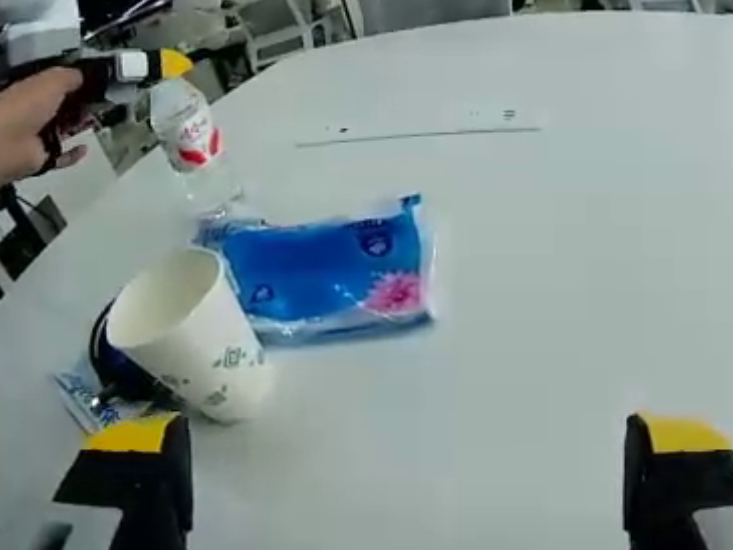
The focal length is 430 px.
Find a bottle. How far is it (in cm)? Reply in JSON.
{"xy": [189, 135], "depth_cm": 37.3}
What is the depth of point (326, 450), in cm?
19.6
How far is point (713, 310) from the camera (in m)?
0.19
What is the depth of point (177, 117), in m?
0.36
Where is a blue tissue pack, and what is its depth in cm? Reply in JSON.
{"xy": [336, 276], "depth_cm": 27.6}
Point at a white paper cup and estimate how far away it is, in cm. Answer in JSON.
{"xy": [211, 354], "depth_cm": 19.1}
